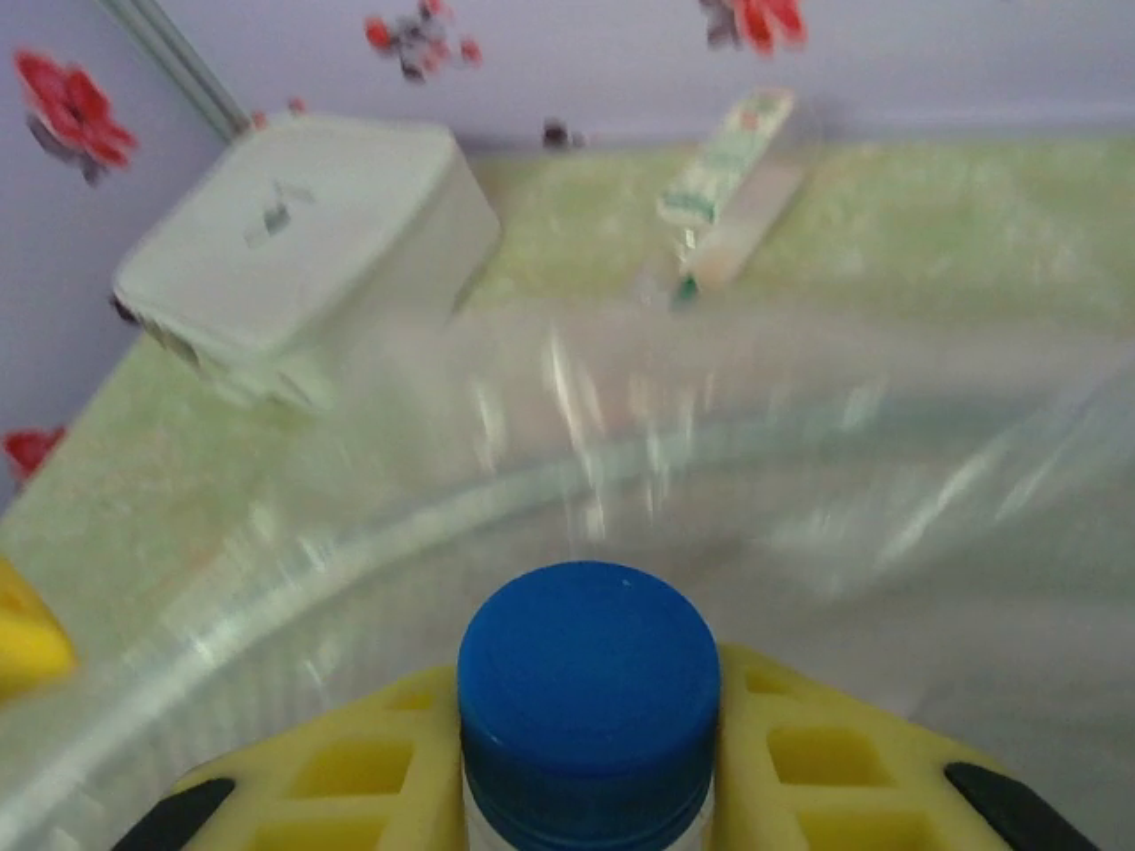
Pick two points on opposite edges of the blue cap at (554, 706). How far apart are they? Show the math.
Real span ≈ 2.8 cm
Opposite edges: (460, 706), (717, 706)
Apparent span = 717 - 460 = 257 px
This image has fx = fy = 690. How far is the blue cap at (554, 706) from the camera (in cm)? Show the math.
Depth = focal length * real span / apparent span = 690 * 2.8 / 257 = 7.5 cm
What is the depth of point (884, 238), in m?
0.443
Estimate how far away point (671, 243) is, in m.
0.503
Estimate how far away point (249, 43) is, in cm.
68.4
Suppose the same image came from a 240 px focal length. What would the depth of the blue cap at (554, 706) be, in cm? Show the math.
Depth = focal length * real span / apparent span = 240 * 2.8 / 257 = 2.6 cm
